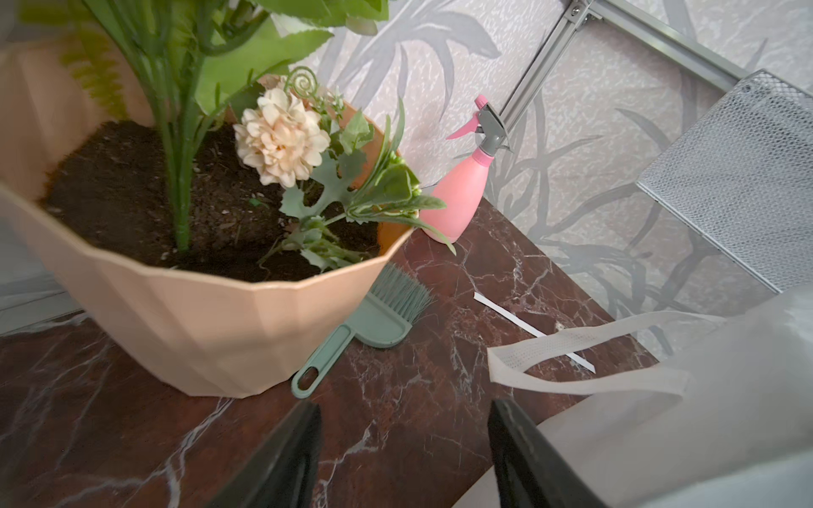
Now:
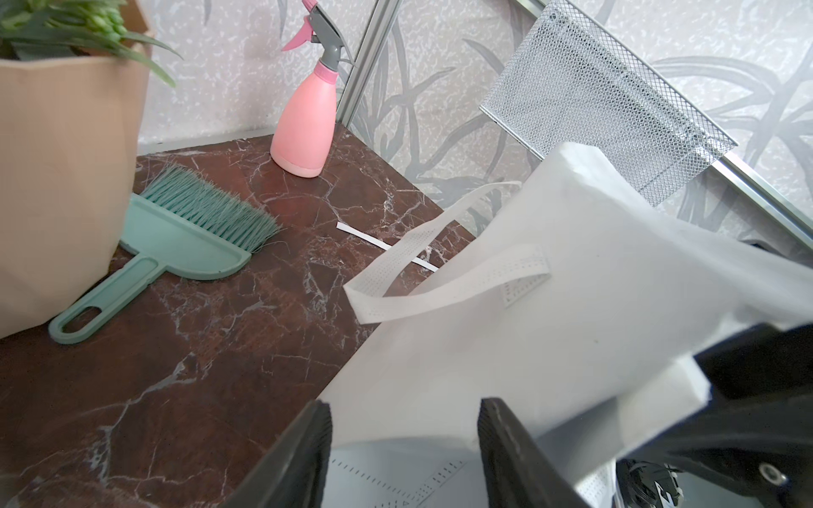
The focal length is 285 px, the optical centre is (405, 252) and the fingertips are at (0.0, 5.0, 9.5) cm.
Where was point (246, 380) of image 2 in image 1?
[413, 457]
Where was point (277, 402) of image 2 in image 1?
[438, 487]
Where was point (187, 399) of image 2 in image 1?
[373, 468]
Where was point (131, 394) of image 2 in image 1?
[337, 453]
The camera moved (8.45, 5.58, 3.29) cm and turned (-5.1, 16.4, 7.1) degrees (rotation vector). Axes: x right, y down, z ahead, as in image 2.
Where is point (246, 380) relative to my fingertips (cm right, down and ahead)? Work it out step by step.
Match in image 1: (413, 457)
Lens distortion: small
With the camera's turn undone = (413, 457) rotated by (5.1, -16.4, -7.1) degrees = (355, 427)
Shift in x = 355 - 246 = 109 px
Pixels from centre = 355 - 405 = -50 px
Depth = (focal length * move right - pixels from centre * move ahead) / shift = (285 * 8.45 - (-50) * 3.29) / 109 = (2408.25 - (-164.5)) / 109 = 2572.75 / 109 = 23.6 cm
Right of the camera ~ -13.1 cm
Down from the camera ~ 9.9 cm
Offset = (right, down, depth) - fingertips = (-13.1, 9.9, 23.6) - (0.0, 5.0, 9.5) = (-13.1, 4.9, 14.1) cm
Between the fingers? no
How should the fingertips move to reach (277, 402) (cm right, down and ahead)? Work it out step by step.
Match in image 1: (438, 487)
Lens distortion: small
With the camera's turn undone = (438, 487) rotated by (5.1, -16.4, -7.1) degrees = (382, 446)
Shift in x = 382 - 277 = 105 px
Pixels from centre = 382 - 405 = -23 px
Depth = (focal length * move right - pixels from centre * move ahead) / shift = (285 * 8.45 - (-23) * 3.29) / 105 = (2408.25 - (-75.67)) / 105 = 2483.92 / 105 = 23.7 cm
Right of the camera ~ -10.6 cm
Down from the camera ~ 11.7 cm
Offset = (right, down, depth) - fingertips = (-10.6, 11.7, 23.7) - (0.0, 5.0, 9.5) = (-10.6, 6.7, 14.2) cm
Between the fingers? no
